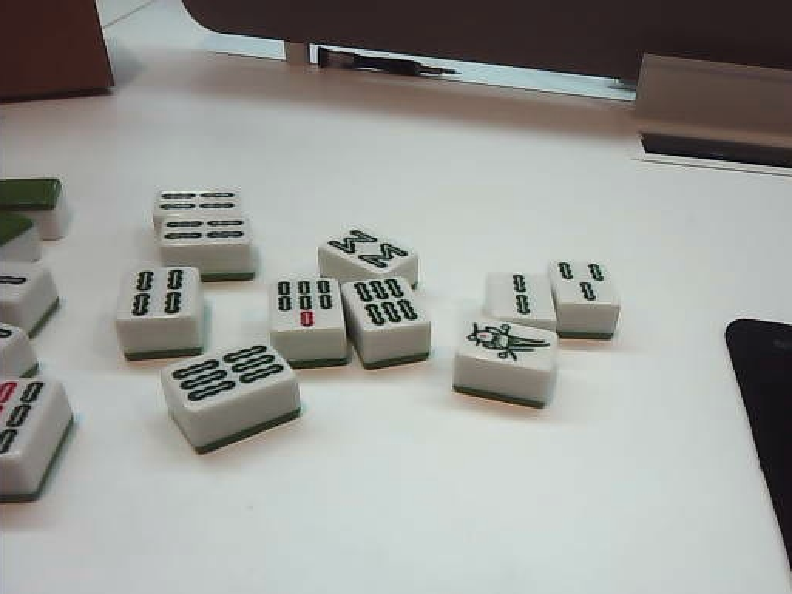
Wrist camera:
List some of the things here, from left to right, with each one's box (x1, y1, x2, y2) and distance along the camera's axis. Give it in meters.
1. white mahjong tile: [116, 267, 205, 359], 0.307 m
2. white mahjong tile: [153, 188, 242, 230], 0.393 m
3. white mahjong tile: [157, 214, 256, 281], 0.360 m
4. white mahjong tile: [161, 344, 300, 454], 0.267 m
5. white mahjong tile: [269, 276, 349, 367], 0.310 m
6. white mahjong tile: [318, 228, 418, 287], 0.364 m
7. black pen: [318, 46, 459, 76], 0.690 m
8. white mahjong tile: [341, 276, 431, 369], 0.319 m
9. white mahjong tile: [454, 318, 559, 407], 0.307 m
10. white mahjong tile: [483, 273, 556, 330], 0.348 m
11. white mahjong tile: [548, 261, 619, 339], 0.355 m

